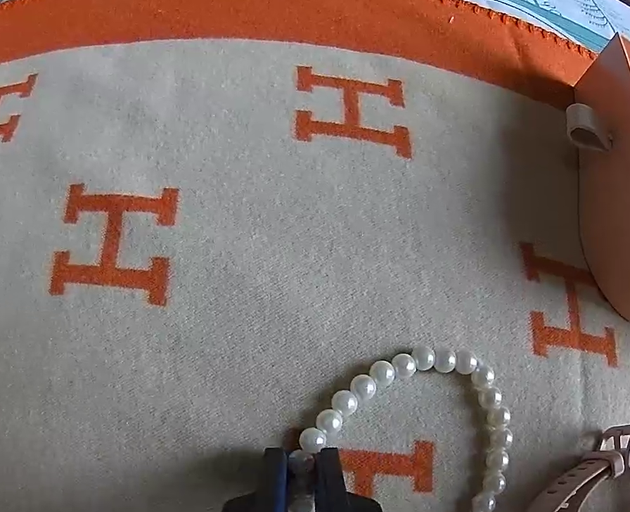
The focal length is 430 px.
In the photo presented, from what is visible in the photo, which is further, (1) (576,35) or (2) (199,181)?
(1) (576,35)

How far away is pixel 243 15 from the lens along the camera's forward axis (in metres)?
0.193

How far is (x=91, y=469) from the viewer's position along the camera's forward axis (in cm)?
11.0

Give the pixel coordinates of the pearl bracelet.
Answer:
(494, 432)

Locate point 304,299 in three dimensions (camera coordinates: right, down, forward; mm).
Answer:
(-3, 14, 138)

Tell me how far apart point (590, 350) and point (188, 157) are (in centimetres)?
16.9

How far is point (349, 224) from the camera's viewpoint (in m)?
0.150

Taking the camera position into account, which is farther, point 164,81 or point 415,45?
point 415,45

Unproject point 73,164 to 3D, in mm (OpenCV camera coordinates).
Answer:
(-94, -42, 152)

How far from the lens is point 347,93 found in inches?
6.88

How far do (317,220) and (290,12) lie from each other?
0.405ft

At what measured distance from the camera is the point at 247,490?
11.3 cm

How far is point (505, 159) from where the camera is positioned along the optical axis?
0.170 meters

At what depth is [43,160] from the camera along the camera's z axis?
15.3 cm

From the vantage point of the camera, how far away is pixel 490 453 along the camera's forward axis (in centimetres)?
12.3

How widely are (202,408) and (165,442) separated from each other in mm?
16

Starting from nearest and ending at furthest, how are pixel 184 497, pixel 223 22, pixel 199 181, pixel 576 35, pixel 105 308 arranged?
pixel 184 497, pixel 105 308, pixel 199 181, pixel 223 22, pixel 576 35
